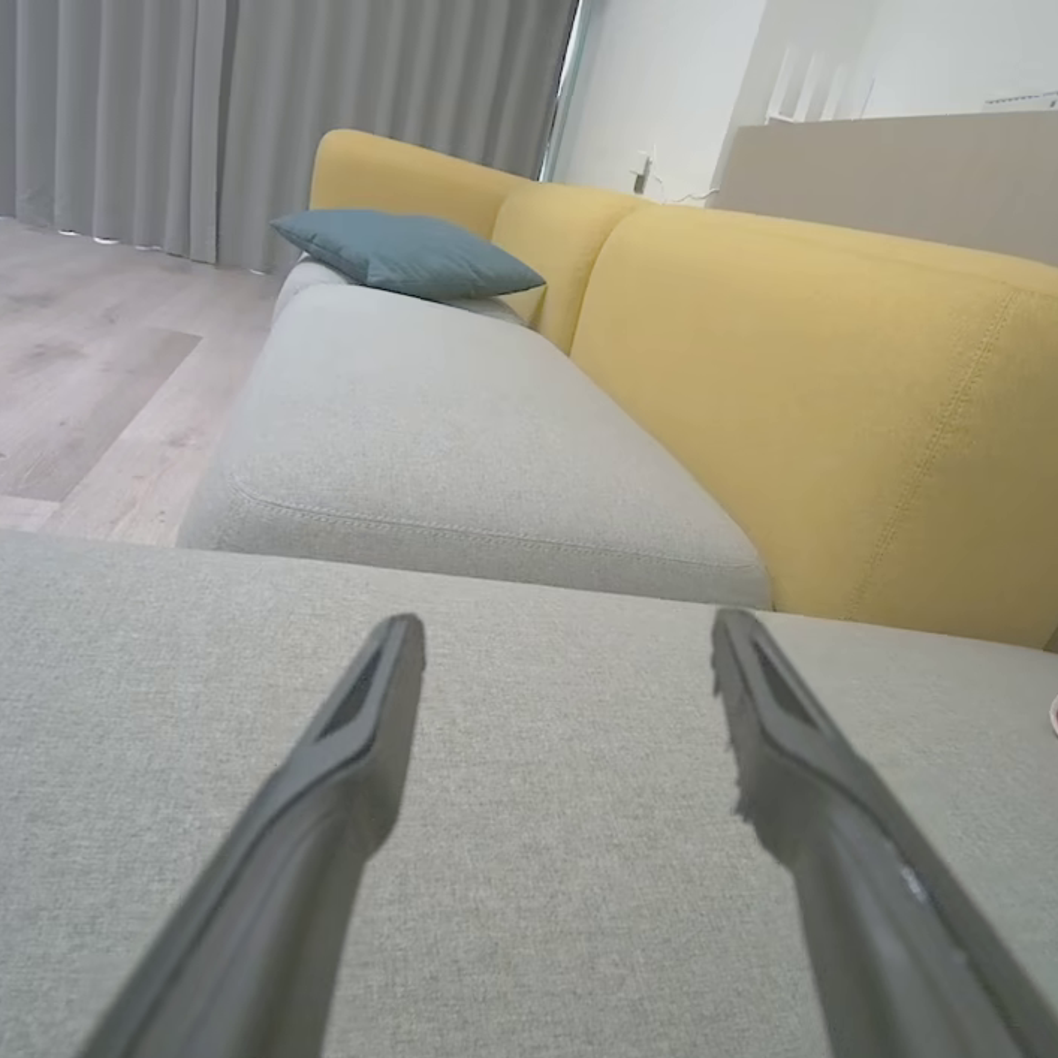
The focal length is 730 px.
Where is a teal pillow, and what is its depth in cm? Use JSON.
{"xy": [415, 256], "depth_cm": 159.8}
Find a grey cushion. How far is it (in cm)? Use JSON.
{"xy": [427, 446], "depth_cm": 70.4}
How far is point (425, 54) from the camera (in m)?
3.141
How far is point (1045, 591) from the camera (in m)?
0.764
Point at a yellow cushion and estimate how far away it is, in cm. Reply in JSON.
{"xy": [906, 394], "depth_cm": 68.1}
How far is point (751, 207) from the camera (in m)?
1.633
